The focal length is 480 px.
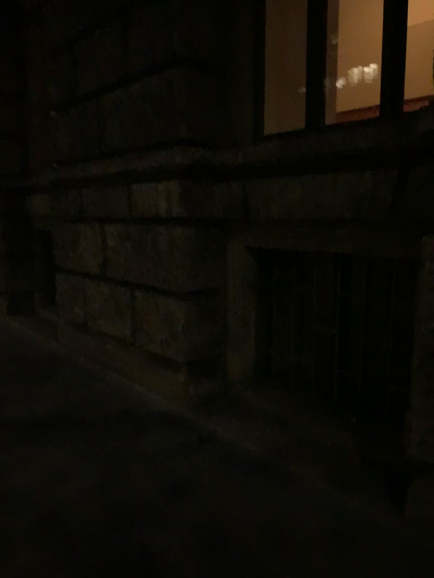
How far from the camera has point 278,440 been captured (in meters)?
2.87

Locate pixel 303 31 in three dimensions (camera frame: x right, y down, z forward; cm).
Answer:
(73, -212, 407)

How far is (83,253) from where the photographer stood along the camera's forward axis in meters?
4.48

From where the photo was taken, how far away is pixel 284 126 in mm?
4043

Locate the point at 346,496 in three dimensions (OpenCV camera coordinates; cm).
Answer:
(62, 103, 233)

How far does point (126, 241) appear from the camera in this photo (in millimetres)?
3834

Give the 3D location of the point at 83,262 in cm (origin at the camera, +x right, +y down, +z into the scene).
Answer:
(-123, -19, 450)

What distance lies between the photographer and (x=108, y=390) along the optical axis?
12.6 feet

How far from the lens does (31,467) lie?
2.71 meters

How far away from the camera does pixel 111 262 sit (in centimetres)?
407

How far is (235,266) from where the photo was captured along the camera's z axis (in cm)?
349

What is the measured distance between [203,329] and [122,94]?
1875 millimetres

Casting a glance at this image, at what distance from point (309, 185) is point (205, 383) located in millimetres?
1605

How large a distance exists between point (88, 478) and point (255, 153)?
210 centimetres

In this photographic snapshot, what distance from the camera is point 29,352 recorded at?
4.84 meters
